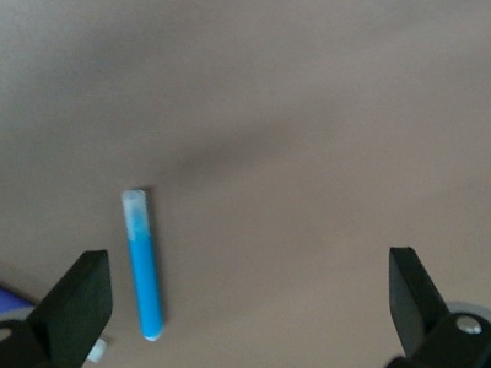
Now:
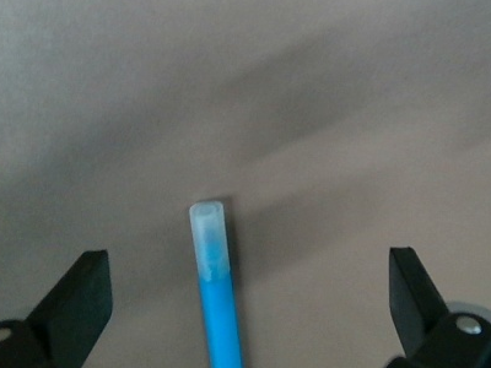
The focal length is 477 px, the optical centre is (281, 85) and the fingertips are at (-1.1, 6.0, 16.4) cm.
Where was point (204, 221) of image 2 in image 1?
[131, 203]
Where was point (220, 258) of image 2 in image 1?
[141, 226]
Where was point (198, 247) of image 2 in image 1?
[127, 219]
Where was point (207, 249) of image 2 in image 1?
[132, 220]
